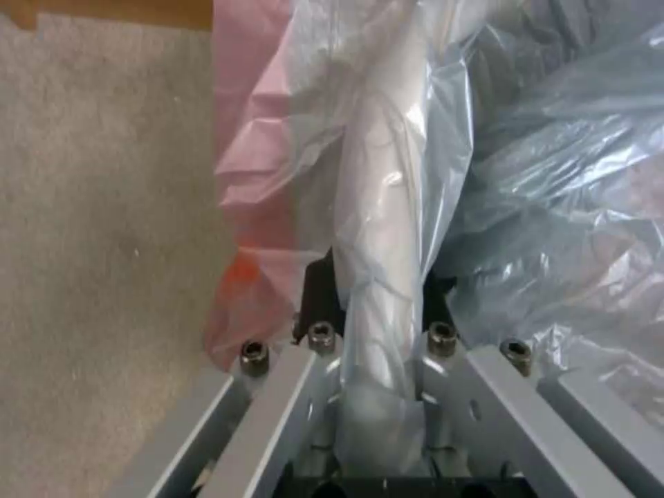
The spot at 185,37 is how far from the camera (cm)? about 35 centimeters
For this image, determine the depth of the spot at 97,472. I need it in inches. about 11 inches
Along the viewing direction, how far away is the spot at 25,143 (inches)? about 12 inches
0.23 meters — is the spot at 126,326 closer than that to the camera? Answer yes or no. no
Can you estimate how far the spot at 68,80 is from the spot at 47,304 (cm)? about 16 centimeters
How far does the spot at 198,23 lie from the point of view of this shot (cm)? about 34 centimeters
